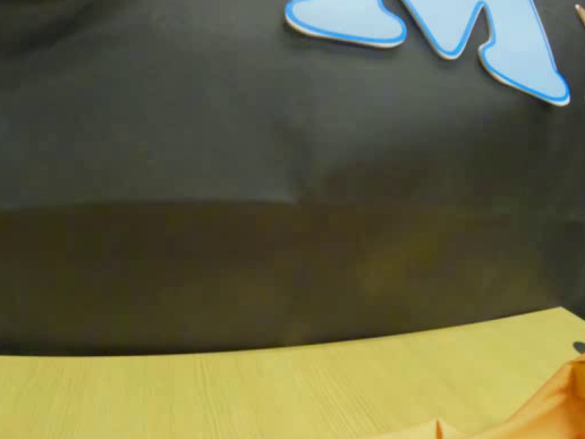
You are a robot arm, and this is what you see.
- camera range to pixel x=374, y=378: 0.337 meters
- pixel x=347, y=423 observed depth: 0.266 meters
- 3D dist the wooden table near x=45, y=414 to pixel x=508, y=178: 0.571 meters
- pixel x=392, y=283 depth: 0.391 meters
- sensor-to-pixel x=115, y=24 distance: 0.261 meters
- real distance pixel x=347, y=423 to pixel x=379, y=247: 0.200 meters
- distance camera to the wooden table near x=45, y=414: 0.212 meters
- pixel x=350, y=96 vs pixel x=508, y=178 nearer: pixel x=350, y=96
